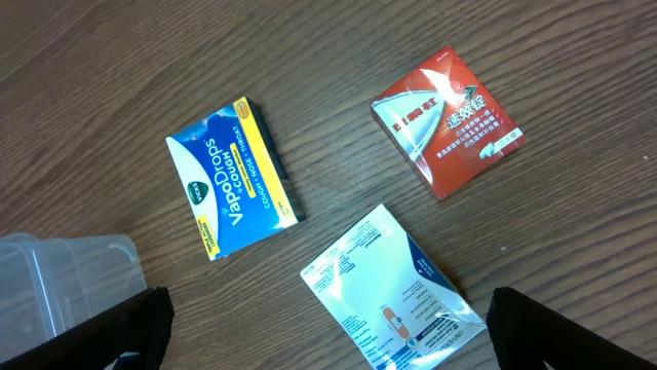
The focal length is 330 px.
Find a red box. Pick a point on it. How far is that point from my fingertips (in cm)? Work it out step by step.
Where the fingertips would meet: at (324, 306), depth ≈ 9.5 cm
Red box: at (450, 127), depth ≈ 23.4 cm
Ahead = object depth - fingertip depth = 23.4 - 9.5 = 13.9 cm
Right of the fingertips ≈ 8.8 cm
Down from the fingertips ≈ -7.4 cm
Straight-line distance = √(ahead² + right² + down²) = √(13.9² + 8.8² + (-7.4)²) = 18.0 cm
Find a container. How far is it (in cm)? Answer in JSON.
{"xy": [69, 278], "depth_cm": 22.1}
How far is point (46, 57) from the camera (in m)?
0.350
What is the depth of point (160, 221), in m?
0.313
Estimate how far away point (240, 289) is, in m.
0.293
